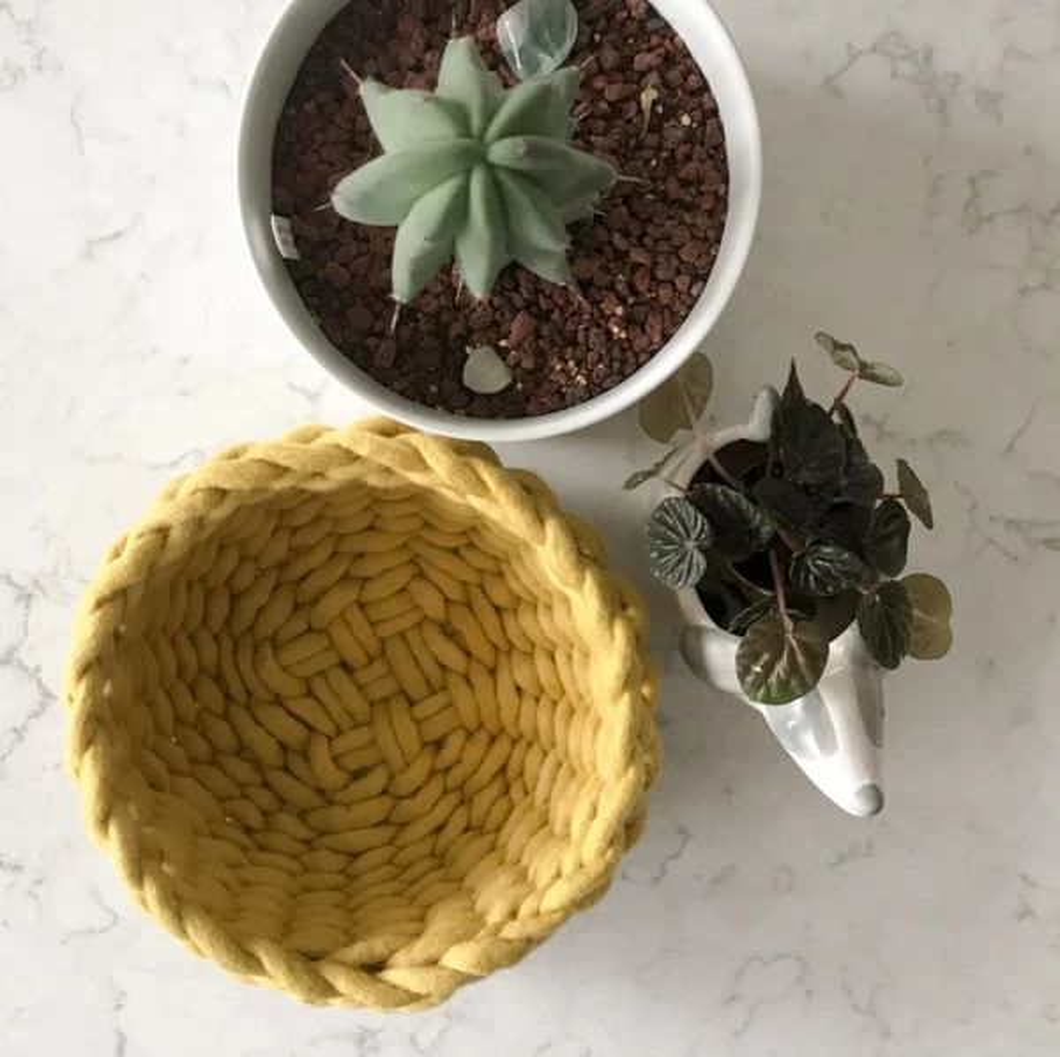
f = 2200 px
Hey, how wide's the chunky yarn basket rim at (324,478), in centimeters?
18.0 cm

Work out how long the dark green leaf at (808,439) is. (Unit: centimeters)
3.7 cm

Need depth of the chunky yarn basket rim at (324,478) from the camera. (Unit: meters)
0.674 m

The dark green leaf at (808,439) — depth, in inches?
25.2 in

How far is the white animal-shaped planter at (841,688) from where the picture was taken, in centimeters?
66.0 cm

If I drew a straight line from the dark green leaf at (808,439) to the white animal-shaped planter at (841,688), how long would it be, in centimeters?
7.7 cm

